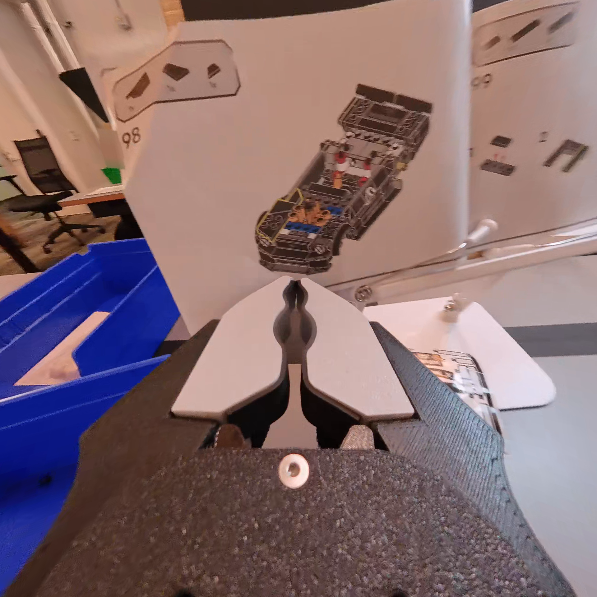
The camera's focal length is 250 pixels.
Input: Is the point at [201, 263] further back in the scene than the point at [77, 83]? Yes or no?
Output: no
Input: Tell me how far into the scene the point at [362, 212] sits, measured from the camera. Use centimeters. Tell me briefly.
Output: 13.8 cm or so.
Input: Kindly provide the distance between the point at [77, 83] and the point at [374, 312]. Use centimeters. Tell me briefly.
Output: It comes to 183.4 cm.
Input: Pick the nearer of the point at [240, 384] and the point at [6, 59]. Tell me briefly.
Output: Should be the point at [240, 384].
Input: distance from camera to the point at [374, 312], in centimeters? Tell me briefly.
Output: I'd say 36.7 cm.
